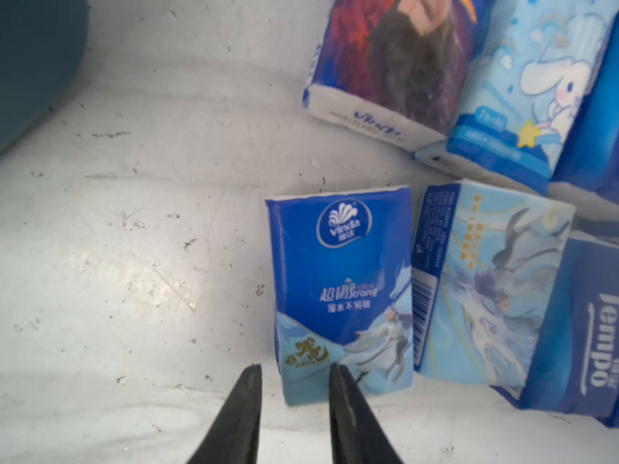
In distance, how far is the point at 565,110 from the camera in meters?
0.102

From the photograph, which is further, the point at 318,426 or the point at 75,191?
the point at 318,426

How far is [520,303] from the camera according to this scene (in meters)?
0.110

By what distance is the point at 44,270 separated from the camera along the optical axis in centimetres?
9.8

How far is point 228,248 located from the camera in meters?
0.111

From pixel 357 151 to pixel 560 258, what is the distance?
91 mm

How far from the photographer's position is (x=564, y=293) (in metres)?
0.113

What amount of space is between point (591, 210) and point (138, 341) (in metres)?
0.212

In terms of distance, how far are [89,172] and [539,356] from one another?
0.645ft

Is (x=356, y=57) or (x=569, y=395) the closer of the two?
(x=356, y=57)

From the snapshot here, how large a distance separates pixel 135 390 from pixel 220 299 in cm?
5.2

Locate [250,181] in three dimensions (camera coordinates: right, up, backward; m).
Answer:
(-0.026, 0.020, -0.110)

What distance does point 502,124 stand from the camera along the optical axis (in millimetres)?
98

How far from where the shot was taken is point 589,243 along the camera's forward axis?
0.367 feet

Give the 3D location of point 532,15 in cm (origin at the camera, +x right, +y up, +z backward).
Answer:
(7.6, 6.9, -9.3)

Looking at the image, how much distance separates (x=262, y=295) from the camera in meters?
0.116

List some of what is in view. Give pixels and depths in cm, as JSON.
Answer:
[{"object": "blue soft pack", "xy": [340, 280], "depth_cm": 8.9}]

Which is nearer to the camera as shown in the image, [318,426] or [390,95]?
[390,95]
